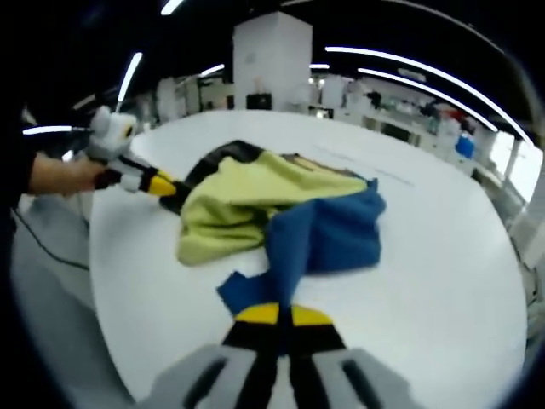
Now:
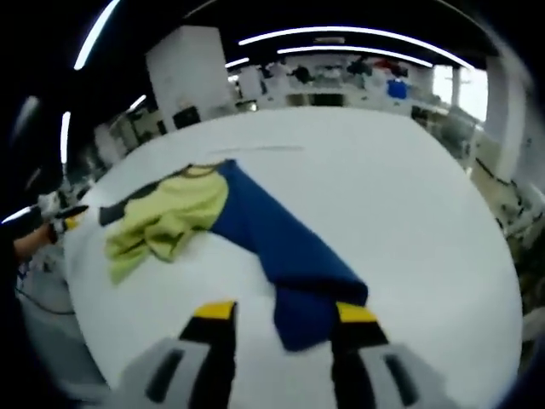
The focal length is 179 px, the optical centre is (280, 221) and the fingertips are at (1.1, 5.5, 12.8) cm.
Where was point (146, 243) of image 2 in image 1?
[260, 228]
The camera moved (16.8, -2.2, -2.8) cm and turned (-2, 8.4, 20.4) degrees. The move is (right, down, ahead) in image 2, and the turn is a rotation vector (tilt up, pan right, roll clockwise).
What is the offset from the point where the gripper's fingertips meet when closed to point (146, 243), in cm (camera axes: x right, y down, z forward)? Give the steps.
In image 1: (260, 228)
Lens distortion: too large to triangulate
Estimated depth ≈ 23.0 cm
Right of the camera ≈ -21.8 cm
Down from the camera ≈ 3.5 cm
Offset = (right, down, depth) − fingertips = (-21.8, 3.5, 23.0) − (1.1, 5.5, 12.8) = (-22.9, -2.0, 10.2) cm
If I closed now, would that point be between the fingertips? no
